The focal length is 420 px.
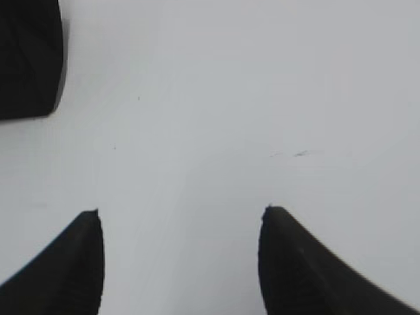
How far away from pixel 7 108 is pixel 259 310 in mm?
291

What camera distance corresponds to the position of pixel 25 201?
1.205 ft

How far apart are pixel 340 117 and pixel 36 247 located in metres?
0.30

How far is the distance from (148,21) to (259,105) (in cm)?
17.7

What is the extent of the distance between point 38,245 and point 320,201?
0.790ft

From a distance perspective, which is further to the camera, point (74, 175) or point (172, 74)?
point (172, 74)

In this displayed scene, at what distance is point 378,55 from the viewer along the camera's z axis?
18.71 inches

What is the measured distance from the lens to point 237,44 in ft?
1.58

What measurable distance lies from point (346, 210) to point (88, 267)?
12.17 inches

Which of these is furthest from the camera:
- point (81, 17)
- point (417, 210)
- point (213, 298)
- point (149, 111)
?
point (81, 17)

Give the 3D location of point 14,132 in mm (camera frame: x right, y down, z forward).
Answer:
(-190, -24, 408)

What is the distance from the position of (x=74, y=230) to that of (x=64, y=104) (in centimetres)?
35.5

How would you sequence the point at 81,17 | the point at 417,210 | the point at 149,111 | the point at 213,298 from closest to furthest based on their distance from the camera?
the point at 213,298 → the point at 417,210 → the point at 149,111 → the point at 81,17

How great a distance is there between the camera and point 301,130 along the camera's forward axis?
16.41 inches

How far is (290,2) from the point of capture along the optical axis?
0.53 m

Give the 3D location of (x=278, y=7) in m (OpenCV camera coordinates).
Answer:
(0.081, -0.180, 0.518)

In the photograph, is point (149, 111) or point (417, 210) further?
point (149, 111)

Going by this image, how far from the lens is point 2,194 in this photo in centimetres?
37.1

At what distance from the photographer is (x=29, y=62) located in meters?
0.38

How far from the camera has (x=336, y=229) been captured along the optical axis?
361 millimetres

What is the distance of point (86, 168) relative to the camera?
387 mm

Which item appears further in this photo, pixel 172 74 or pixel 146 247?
pixel 172 74

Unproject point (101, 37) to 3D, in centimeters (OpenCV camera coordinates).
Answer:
(-12.5, -13.8, 48.4)
